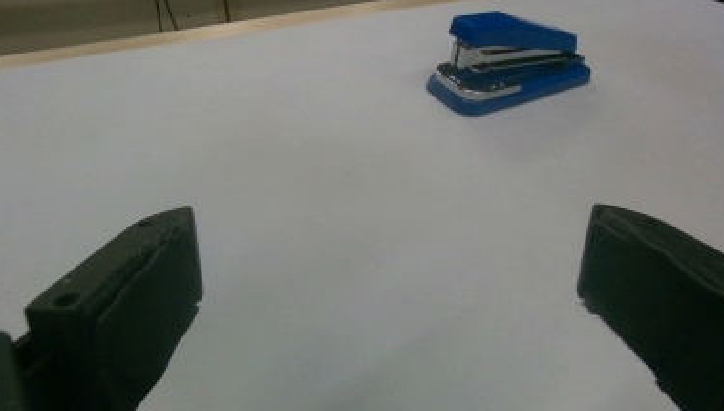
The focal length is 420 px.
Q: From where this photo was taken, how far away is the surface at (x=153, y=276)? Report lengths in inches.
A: Roughly 2.8 in from the viewpoint.
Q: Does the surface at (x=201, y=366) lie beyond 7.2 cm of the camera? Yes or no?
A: yes
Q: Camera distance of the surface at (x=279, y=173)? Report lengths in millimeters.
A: Somewhere near 242 mm.
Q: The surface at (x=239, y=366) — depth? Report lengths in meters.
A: Estimated at 0.157 m.
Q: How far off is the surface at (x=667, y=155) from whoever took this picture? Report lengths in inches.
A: 10.6 in, roughly.
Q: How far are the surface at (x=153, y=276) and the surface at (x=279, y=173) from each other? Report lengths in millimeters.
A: Approximately 174 mm.
